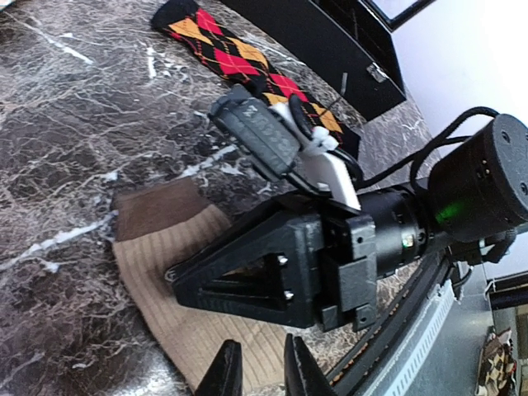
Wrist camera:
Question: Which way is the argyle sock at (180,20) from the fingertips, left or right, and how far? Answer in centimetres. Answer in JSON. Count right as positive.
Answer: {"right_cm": -8.1}

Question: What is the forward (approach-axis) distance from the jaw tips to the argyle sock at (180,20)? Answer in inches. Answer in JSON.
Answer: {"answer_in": 9.0}

